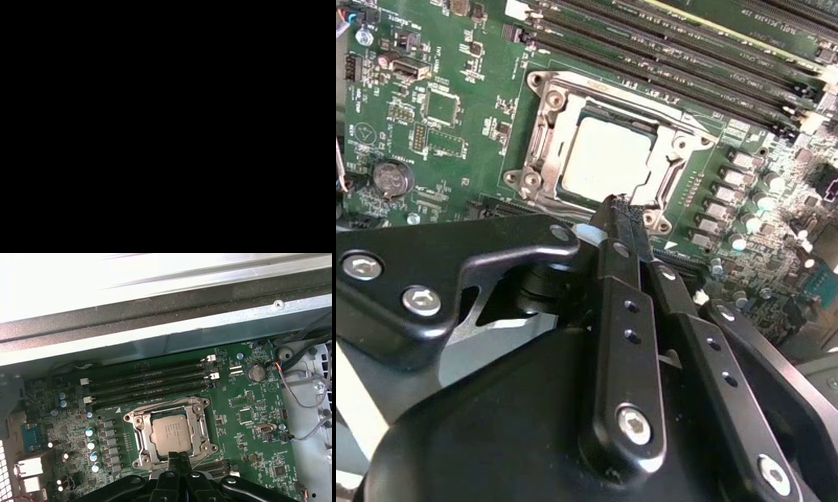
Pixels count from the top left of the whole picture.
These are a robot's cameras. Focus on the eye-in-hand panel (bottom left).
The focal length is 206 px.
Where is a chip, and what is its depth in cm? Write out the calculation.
Pixel: (171, 432)
Edge pixels: (151, 439), (188, 431)
Size in pixels = sqrt((188 - 151)^2 + (439 - 431)^2) = 38 px
Actual size: about 4.4 cm
Depth = focal length * actual size / size in pixels = 206 * 4.4 / 38 = 23.9 cm
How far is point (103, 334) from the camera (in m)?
0.093
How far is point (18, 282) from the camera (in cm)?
25.0
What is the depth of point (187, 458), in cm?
13.9
